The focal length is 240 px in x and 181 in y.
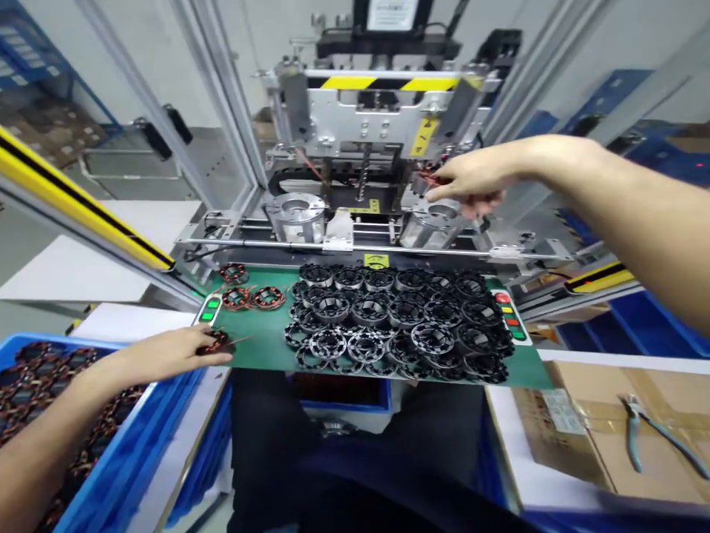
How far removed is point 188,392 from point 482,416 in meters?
0.736

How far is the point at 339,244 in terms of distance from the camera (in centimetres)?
44.1

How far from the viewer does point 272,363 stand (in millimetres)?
442

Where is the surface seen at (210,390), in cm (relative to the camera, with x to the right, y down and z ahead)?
(-37.5, 42.4, 56.3)

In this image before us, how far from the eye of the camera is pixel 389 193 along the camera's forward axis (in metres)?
0.933

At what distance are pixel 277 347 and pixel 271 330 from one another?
0.147 feet

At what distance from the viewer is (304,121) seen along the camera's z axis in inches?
19.07

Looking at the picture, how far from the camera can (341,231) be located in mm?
448

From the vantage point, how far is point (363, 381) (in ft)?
3.815

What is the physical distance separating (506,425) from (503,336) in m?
0.389

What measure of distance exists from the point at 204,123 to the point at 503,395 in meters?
1.585

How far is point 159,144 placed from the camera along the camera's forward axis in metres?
0.500

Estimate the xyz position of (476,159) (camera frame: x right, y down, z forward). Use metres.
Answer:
(0.129, -0.154, 0.273)

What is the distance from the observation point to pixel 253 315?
0.484 meters

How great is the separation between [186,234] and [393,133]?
529 millimetres

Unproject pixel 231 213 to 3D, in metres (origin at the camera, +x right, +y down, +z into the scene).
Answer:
(-0.353, -0.199, 0.629)

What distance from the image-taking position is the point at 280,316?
486 millimetres
